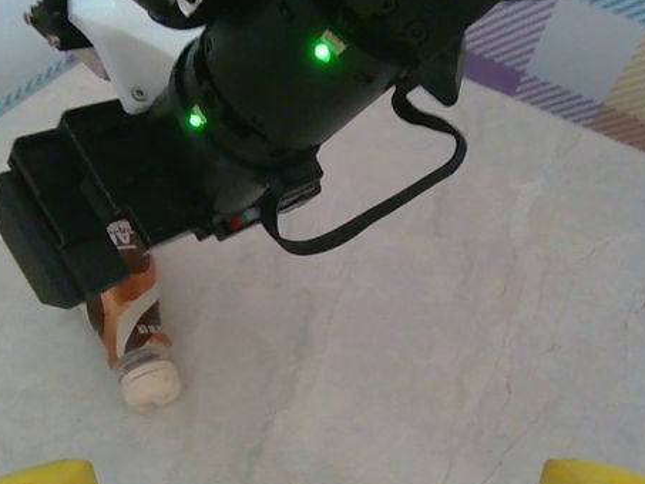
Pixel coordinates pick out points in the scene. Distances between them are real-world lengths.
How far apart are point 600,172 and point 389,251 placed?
9.06 inches

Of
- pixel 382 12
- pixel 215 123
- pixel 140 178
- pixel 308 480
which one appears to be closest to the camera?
pixel 382 12

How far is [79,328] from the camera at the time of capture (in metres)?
0.359

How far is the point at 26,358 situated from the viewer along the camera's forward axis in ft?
1.121

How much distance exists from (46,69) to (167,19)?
1.424 ft

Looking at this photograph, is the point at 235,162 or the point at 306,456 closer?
the point at 235,162

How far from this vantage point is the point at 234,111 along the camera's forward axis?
0.603ft

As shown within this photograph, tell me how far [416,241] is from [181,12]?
0.301 m

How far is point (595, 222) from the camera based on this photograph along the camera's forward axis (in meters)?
0.474

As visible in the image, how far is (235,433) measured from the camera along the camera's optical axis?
0.327m

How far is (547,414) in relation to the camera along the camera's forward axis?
0.357 m

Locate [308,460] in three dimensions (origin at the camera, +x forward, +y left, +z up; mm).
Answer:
(322, 8, -129)

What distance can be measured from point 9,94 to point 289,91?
0.442m

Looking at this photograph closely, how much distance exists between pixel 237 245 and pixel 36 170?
211 millimetres

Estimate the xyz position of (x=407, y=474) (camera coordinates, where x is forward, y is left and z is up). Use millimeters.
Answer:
(323, -51, -138)

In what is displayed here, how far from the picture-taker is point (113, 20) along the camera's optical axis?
0.233m

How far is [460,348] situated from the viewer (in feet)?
1.251

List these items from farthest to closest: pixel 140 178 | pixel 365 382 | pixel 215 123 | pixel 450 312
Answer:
pixel 450 312 > pixel 365 382 > pixel 140 178 > pixel 215 123

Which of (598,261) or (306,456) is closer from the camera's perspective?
(306,456)

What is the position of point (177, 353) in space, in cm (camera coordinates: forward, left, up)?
(35.5, 9.4, -7.2)

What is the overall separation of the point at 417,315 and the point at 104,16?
0.268 metres

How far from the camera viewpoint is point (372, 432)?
33.7 centimetres

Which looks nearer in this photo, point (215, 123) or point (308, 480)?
point (215, 123)
